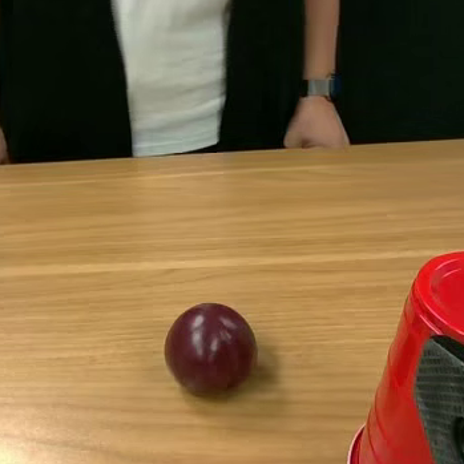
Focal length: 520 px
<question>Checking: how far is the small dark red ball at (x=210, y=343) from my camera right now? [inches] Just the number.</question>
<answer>11.3</answer>
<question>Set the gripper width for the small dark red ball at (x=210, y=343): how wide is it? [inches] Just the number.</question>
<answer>2.0</answer>
